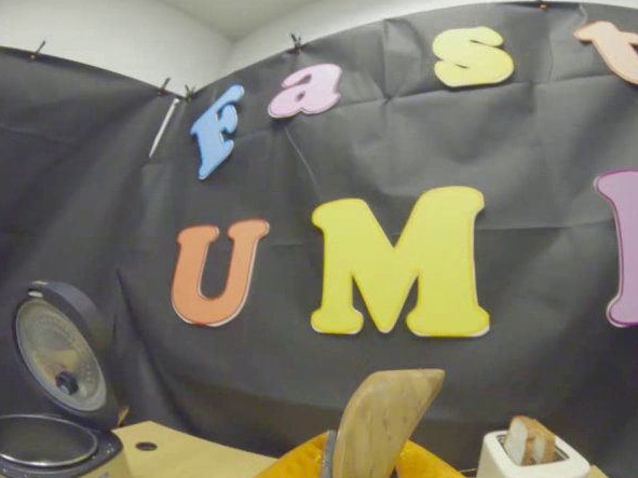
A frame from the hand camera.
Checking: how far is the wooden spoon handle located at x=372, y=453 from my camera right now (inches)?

3.4 inches

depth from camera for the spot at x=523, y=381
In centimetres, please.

48.0 centimetres

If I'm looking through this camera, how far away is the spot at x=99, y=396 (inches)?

15.2 inches

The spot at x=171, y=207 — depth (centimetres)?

125.2 centimetres

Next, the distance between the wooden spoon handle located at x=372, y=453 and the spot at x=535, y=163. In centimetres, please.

69.1 centimetres

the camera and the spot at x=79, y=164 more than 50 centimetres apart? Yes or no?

yes

